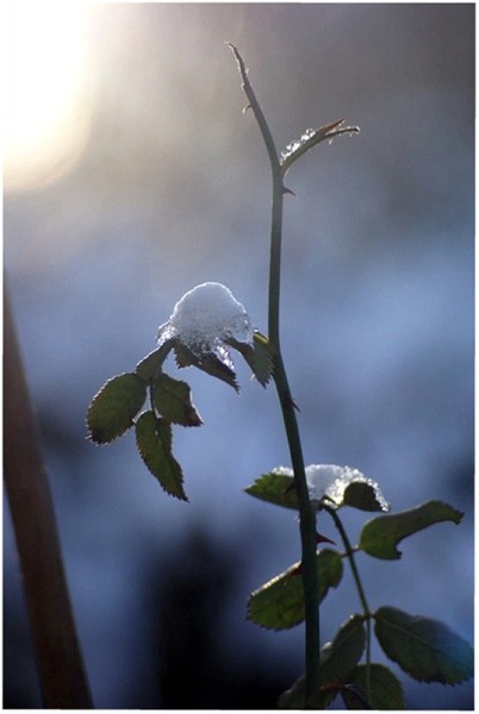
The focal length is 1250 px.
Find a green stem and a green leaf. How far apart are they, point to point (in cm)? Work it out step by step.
Green stem: pixel (287, 406), depth ≈ 27.2 cm
Green leaf: pixel (402, 527), depth ≈ 35.9 cm
Offset across the image ≈ 5.3 cm
Depth offset = 35.9 - 27.2 = 8.7 cm
Distance = √(offset across the image² + depth offset²) = √(5.3² + 8.7²) = 10.2 cm
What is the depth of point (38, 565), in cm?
35.8
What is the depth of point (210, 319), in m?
0.296
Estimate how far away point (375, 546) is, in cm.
36.3
